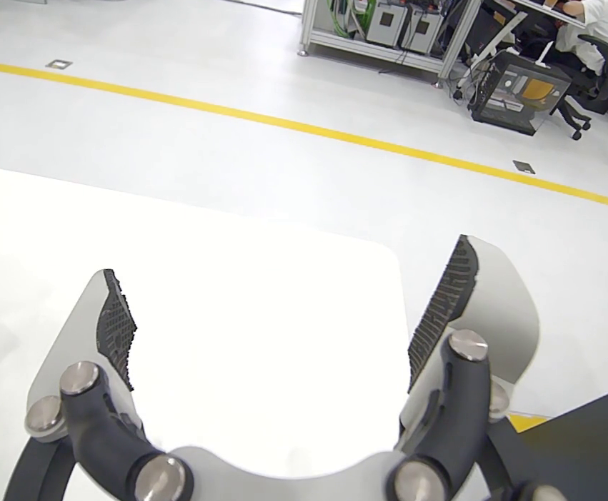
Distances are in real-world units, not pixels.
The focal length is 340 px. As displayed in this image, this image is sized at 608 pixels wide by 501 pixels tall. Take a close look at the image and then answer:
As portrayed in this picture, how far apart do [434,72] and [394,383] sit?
324.2cm

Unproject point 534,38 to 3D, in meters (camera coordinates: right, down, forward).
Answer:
(1.667, -1.536, 2.423)

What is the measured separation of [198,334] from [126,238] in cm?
15.5

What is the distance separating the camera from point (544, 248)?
1607 millimetres

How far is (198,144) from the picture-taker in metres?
1.681

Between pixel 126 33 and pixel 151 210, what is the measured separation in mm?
2797

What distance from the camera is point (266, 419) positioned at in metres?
0.288

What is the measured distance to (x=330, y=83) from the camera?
7.957 feet

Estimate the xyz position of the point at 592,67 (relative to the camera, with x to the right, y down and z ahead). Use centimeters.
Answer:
(205.8, -131.0, 235.7)

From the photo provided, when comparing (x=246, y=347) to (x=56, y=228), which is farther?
(x=56, y=228)

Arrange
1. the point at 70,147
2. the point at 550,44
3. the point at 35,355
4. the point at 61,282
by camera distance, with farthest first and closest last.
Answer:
the point at 550,44
the point at 70,147
the point at 61,282
the point at 35,355

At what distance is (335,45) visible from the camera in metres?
2.593

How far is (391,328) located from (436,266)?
1.120 meters

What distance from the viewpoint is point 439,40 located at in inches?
105.63

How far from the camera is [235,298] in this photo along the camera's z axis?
1.194 ft

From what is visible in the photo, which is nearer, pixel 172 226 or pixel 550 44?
pixel 172 226

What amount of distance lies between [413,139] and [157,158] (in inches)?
57.07

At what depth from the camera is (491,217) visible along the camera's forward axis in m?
1.696

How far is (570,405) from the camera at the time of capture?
110.6 centimetres

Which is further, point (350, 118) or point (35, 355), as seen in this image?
point (350, 118)

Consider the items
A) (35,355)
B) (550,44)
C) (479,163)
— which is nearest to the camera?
(35,355)

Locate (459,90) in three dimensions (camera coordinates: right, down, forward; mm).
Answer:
(1159, -1211, 2593)

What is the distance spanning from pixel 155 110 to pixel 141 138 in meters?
0.266
